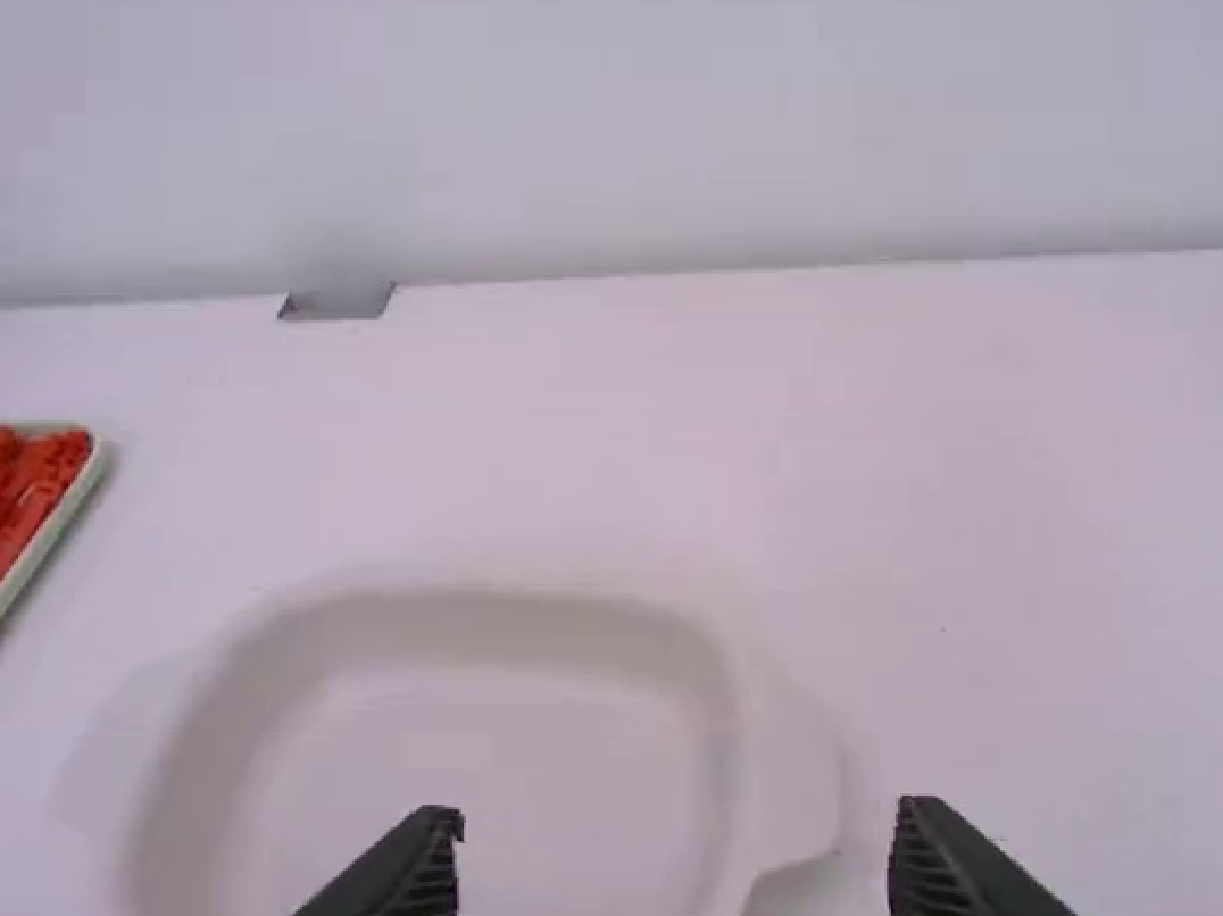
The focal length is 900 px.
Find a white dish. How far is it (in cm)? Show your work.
Position in the image: (630, 769)
Edge pixels: (67, 782), (836, 826)
Apparent size = √((836 − 67)² + (826 − 782)²) = 770 px
Actual size ≈ 23.6 cm
Depth = focal length × actual size ÷ apparent size = 900 × 23.6 ÷ 770 = 27.6 cm
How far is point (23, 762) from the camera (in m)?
0.33
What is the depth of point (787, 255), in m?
0.54
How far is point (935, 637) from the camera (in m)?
0.34
